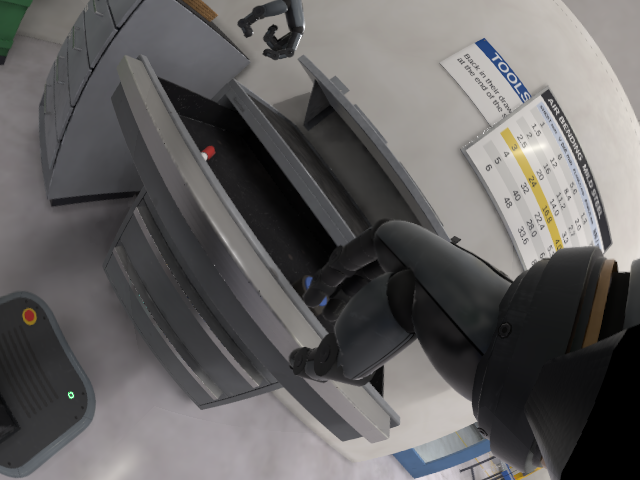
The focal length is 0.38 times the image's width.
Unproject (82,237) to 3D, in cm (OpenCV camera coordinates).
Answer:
(-107.9, -1.1, 74.4)

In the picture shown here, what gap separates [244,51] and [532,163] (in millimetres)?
1349

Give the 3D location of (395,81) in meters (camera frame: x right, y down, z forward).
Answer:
(0.290, -0.609, 0.778)

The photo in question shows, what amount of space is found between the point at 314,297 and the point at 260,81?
104.8 cm

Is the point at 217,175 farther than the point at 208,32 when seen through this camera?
No

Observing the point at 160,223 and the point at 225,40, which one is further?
the point at 225,40

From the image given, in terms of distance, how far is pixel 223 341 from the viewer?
0.554 metres

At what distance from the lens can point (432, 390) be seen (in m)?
0.980

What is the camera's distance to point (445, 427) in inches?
39.66

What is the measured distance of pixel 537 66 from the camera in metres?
0.585

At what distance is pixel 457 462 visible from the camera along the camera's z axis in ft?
4.482

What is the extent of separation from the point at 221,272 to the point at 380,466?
225.4cm

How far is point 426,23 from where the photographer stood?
0.681m

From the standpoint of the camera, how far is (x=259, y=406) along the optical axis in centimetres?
106.6

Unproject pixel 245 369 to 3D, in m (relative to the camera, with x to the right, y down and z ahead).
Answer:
(-0.191, 0.333, 0.552)

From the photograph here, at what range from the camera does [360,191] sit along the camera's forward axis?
2.932 feet

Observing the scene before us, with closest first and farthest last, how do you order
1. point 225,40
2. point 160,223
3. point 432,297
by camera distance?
1. point 432,297
2. point 160,223
3. point 225,40

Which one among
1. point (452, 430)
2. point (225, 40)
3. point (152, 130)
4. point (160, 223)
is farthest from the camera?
point (452, 430)

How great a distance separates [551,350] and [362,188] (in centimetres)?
89.5

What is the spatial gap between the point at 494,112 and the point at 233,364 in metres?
1.235

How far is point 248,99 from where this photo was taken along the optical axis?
1.475 feet

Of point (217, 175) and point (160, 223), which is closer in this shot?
point (217, 175)

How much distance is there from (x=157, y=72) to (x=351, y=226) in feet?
2.814
